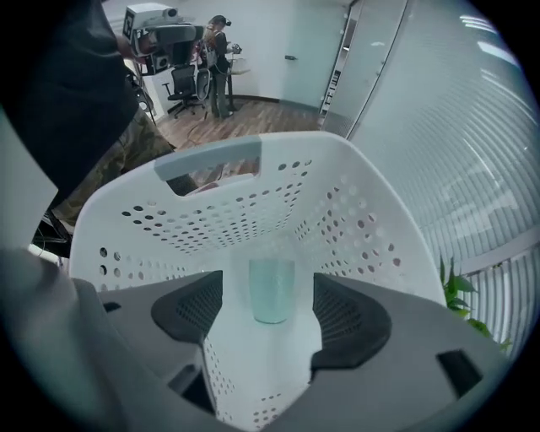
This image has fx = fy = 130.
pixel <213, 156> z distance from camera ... 87 millimeters
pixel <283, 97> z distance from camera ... 2329 millimeters
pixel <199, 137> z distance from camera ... 1661 millimeters
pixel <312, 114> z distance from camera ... 2286 millimeters
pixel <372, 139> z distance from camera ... 632 millimeters
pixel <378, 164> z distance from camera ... 580 millimeters
